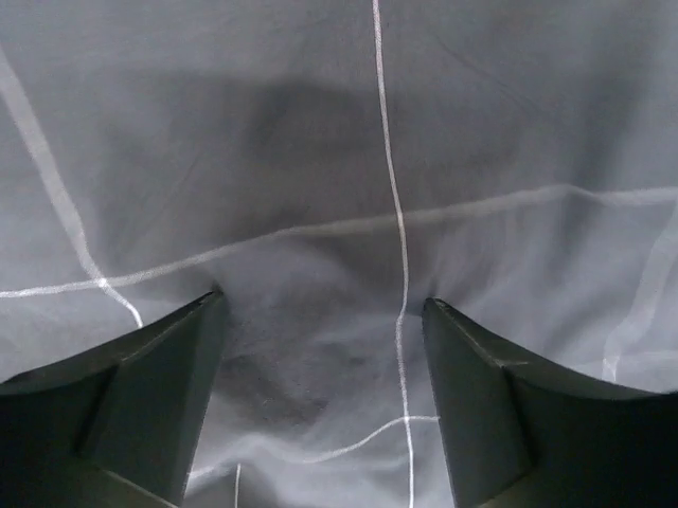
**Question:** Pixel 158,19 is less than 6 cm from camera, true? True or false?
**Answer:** false

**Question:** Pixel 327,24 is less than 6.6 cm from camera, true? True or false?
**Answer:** false

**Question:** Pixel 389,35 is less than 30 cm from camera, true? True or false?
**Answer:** true

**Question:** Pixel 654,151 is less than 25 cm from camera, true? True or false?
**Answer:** true

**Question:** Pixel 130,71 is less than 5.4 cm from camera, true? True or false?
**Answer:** false

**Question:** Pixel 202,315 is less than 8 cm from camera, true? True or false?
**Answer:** false

